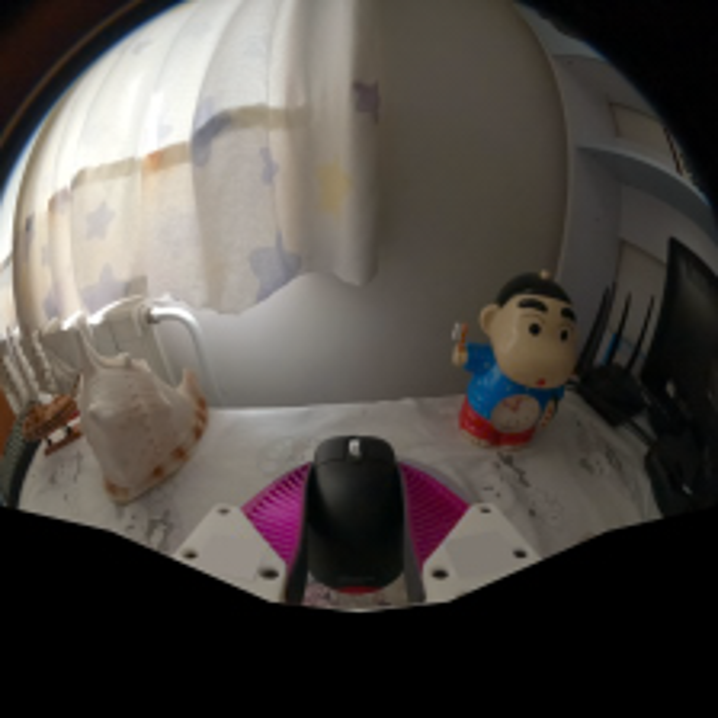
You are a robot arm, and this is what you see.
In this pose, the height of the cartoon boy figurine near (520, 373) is 215 mm.
